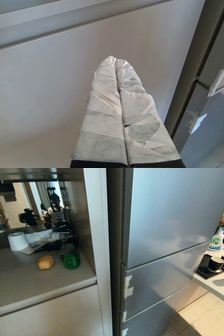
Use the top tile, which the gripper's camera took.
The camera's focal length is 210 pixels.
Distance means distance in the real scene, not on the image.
Between the point at (0, 49) and the point at (182, 125), the distance is 667 millimeters.
The real-world distance between the point at (14, 149) and the point at (109, 39) is approximately 283 millimeters.
The point at (58, 13) is at a depth of 283 millimeters.
The point at (182, 125) appears at a camera distance of 767 millimeters.
From the lens, the point at (109, 39) is about 361 millimeters away.
